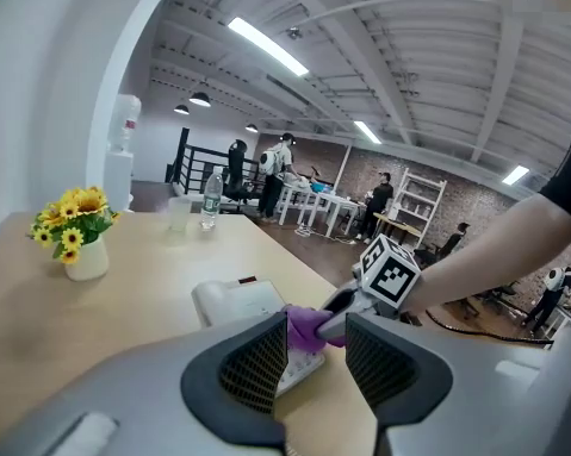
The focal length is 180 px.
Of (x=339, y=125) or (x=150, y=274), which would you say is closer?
(x=150, y=274)

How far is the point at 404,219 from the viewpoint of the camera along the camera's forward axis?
163.07 inches

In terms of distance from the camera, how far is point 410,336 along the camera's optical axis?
5.7 cm

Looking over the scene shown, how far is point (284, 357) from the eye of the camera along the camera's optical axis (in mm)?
91

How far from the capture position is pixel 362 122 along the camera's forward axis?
357.0 cm

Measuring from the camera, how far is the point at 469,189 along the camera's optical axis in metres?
3.061

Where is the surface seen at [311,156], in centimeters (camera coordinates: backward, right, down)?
(-578.6, 84.1, -242.1)

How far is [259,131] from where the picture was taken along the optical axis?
5.988 m

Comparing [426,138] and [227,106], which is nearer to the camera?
[426,138]

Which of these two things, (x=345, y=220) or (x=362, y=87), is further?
(x=345, y=220)

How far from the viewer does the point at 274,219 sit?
12.056 ft

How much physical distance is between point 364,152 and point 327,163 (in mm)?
1205

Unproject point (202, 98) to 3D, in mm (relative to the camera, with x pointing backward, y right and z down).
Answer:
(-3453, -1950, -2890)

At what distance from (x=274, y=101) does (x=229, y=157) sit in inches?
127.85

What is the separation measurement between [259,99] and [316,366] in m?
5.514

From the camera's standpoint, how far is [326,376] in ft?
0.837

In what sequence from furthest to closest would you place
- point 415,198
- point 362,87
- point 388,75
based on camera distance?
point 415,198 > point 362,87 > point 388,75

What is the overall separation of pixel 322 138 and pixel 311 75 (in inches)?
105.48

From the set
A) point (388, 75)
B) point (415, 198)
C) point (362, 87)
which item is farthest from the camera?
point (415, 198)

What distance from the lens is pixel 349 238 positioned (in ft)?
13.017

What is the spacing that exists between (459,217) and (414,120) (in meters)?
2.625

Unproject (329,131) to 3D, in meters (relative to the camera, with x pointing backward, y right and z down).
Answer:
(-5.307, 1.354, -3.149)

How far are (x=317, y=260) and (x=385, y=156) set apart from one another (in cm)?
391.7
